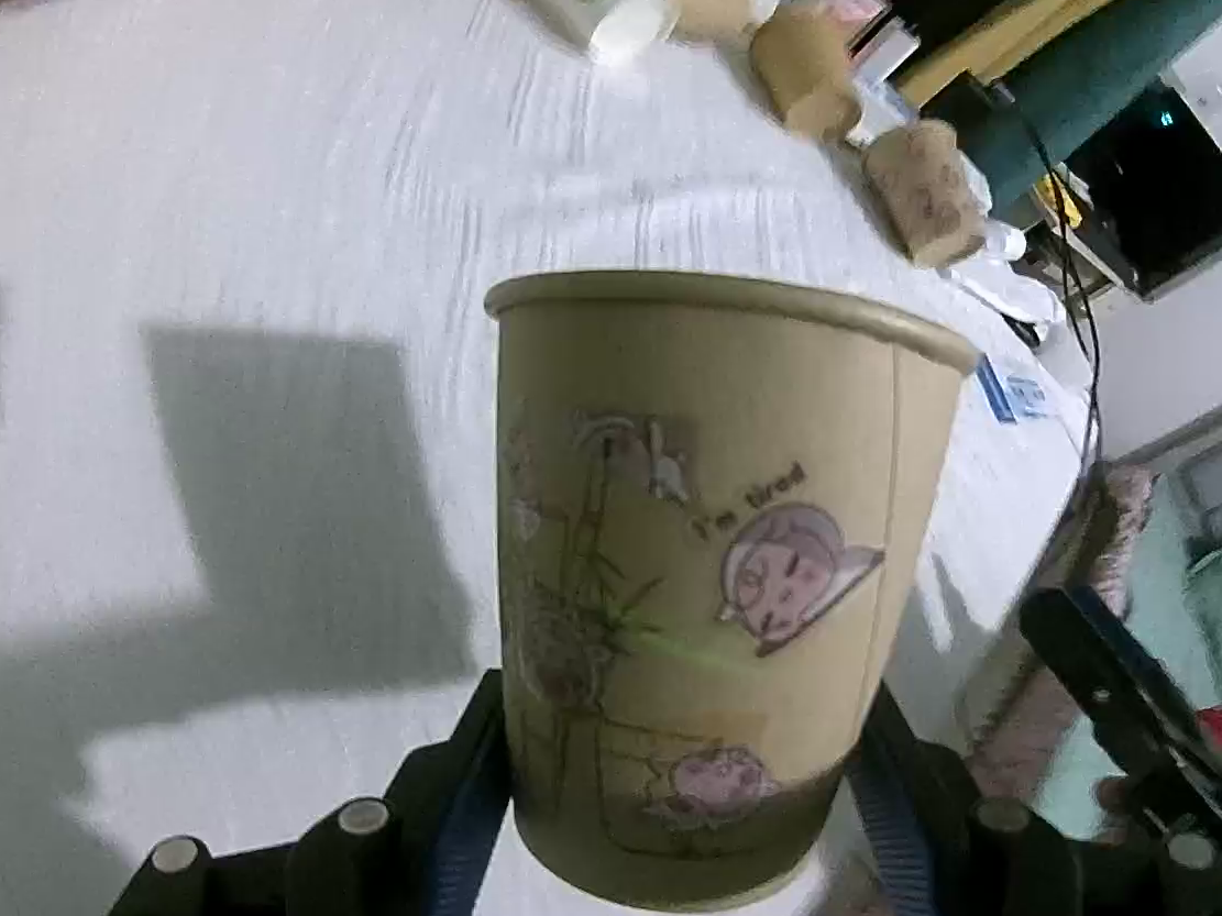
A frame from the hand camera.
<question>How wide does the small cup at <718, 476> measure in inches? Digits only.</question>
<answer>2.2</answer>
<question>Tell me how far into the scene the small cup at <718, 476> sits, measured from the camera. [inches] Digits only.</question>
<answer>2.8</answer>
